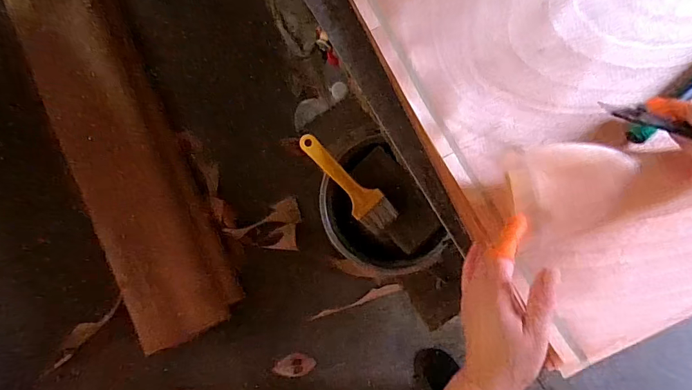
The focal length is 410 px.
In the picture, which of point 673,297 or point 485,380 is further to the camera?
point 673,297

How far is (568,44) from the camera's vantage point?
448 mm

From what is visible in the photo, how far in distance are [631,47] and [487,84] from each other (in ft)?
0.517

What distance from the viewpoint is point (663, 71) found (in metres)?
0.428

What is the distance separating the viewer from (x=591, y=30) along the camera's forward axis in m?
0.447

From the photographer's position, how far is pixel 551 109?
0.442 m

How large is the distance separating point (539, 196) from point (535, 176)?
0.018m

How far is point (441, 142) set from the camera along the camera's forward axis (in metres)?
0.445

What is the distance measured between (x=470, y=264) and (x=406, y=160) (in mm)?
147

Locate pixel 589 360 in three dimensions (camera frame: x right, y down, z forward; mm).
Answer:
(240, 161, 399)

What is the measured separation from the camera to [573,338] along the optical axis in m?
0.407

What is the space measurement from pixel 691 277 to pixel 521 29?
0.317 metres

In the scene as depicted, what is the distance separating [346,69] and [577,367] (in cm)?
40.9

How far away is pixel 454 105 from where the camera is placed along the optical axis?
0.454m

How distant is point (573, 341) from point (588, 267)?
79mm

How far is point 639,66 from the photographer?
0.430 meters

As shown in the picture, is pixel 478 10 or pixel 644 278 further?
pixel 478 10

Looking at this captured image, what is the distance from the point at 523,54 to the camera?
0.455 metres

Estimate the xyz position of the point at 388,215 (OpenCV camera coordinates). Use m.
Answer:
(0.060, 0.027, 0.547)

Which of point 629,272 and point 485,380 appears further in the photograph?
point 629,272

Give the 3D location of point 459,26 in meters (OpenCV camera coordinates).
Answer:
(0.134, -0.197, 0.465)
